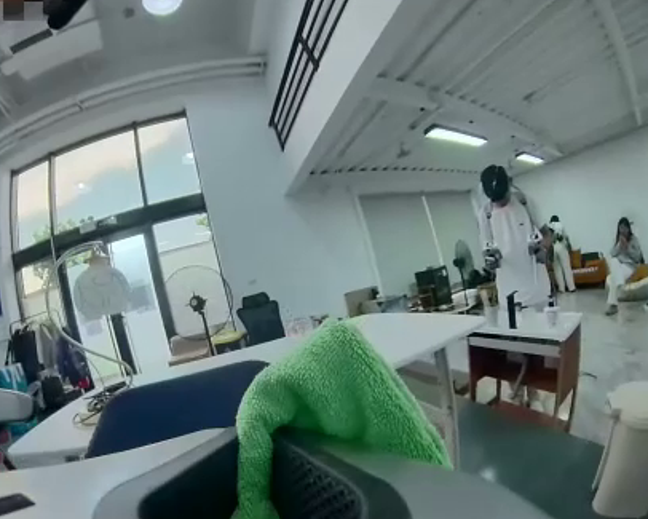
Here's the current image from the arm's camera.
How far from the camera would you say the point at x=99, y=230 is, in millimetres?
2638 millimetres
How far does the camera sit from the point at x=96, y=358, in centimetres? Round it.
229 centimetres
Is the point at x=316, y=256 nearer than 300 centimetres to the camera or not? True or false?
False
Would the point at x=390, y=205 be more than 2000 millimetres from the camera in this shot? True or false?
True
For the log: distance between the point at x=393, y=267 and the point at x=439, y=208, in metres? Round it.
1.75 metres
